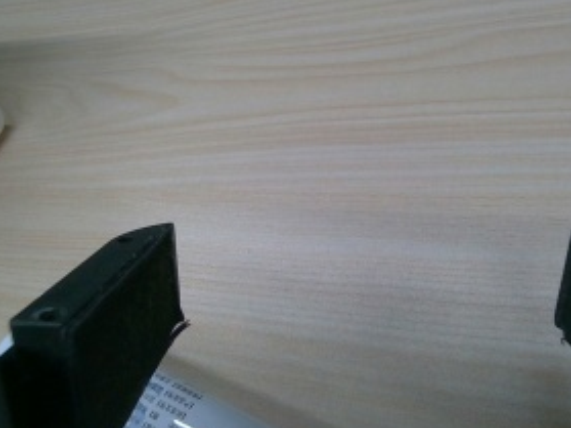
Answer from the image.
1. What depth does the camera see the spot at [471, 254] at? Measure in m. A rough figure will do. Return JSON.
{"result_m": 0.13}
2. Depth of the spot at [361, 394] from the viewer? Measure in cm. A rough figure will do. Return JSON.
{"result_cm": 12}
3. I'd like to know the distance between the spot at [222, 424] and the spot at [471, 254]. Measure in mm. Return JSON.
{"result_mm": 86}
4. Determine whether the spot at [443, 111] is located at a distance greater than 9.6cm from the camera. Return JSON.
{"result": true}
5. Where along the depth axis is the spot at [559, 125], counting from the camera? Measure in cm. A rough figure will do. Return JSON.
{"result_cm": 15}
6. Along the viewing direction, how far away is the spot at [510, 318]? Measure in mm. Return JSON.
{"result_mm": 119}
